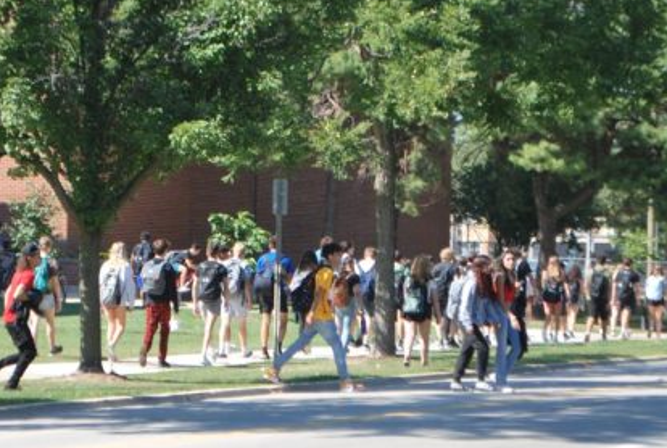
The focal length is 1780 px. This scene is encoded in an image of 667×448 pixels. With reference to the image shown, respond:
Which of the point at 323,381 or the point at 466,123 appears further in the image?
the point at 466,123

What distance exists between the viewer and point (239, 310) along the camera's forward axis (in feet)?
94.6

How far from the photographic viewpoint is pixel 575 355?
32056mm

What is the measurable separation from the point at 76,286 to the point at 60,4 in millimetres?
26890

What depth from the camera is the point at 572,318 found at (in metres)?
40.6

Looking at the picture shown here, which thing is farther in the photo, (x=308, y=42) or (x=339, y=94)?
(x=339, y=94)

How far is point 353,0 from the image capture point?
24682 mm

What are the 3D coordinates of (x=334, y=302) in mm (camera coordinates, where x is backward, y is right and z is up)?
(-23778, 7, -1033)

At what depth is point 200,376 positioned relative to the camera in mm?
24523

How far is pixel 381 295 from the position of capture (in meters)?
29.2

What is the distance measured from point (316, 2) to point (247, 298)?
8005 mm

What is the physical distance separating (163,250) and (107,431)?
9.87 metres

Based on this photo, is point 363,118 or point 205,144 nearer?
point 205,144

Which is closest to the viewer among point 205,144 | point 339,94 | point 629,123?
point 205,144

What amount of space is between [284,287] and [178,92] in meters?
10.3

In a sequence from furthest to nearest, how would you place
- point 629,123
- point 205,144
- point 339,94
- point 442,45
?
1. point 629,123
2. point 339,94
3. point 442,45
4. point 205,144

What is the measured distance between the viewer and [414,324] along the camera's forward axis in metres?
28.8

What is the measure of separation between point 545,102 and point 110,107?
8192 millimetres

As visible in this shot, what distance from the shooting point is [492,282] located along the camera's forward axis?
22.8 m

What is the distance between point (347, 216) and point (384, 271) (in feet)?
108

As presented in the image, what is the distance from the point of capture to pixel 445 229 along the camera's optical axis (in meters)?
63.6

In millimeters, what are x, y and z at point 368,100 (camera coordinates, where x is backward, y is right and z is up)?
(-26400, 512, 1822)

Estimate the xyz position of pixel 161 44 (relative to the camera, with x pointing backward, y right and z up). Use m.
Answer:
(-22.62, -2.19, 2.29)
